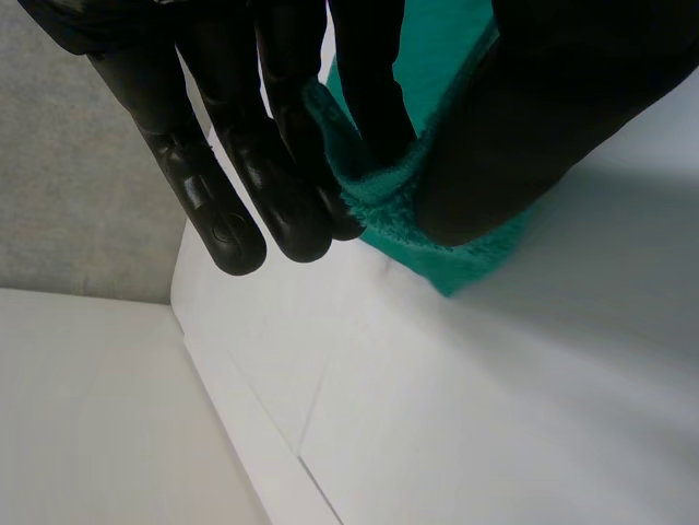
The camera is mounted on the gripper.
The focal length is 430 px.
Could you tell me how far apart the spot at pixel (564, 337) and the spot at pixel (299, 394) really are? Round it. 23 centimetres
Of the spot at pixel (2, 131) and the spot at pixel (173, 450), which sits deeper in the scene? the spot at pixel (2, 131)
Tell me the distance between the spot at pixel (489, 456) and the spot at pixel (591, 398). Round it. 6 centimetres
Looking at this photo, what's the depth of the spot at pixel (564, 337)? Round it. 19 centimetres
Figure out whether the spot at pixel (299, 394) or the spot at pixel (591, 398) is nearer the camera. the spot at pixel (591, 398)
